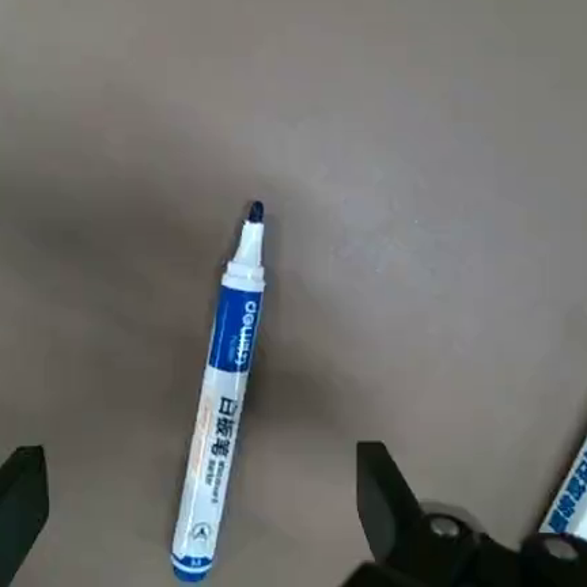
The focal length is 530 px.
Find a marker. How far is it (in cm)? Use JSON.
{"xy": [222, 430], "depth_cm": 18.2}
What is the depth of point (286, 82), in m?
0.183
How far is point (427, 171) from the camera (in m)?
0.184
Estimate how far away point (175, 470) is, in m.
0.196
